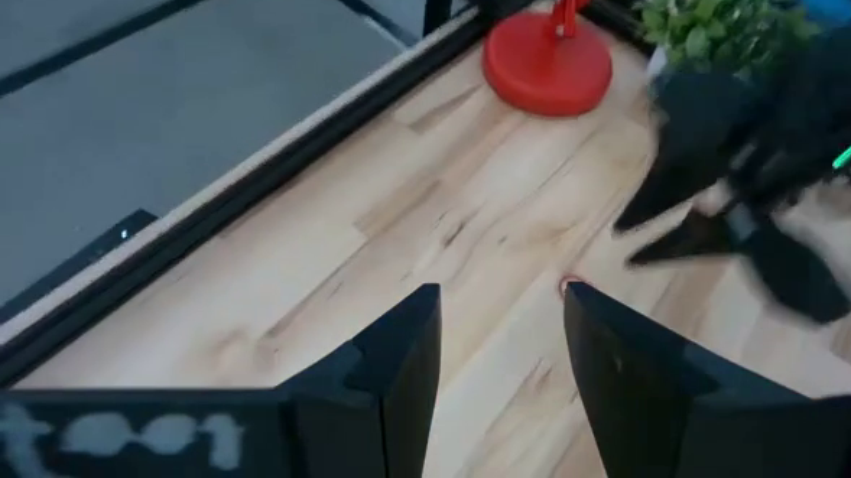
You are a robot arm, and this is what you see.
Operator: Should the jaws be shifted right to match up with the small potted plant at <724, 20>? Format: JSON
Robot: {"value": true}
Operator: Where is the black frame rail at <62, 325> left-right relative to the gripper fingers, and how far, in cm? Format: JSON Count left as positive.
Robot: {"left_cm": 30.3}
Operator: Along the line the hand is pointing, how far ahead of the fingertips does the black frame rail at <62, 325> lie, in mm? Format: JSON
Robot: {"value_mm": 192}
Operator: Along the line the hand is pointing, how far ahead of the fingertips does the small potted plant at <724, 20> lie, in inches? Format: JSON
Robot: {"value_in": 14.5}
